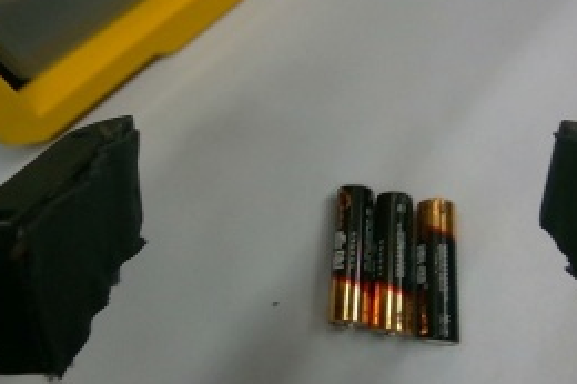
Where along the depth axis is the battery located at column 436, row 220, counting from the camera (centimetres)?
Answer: 17.5 cm
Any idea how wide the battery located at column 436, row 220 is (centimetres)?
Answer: 1.4 cm
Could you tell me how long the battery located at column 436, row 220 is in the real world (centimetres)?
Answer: 4.9 cm
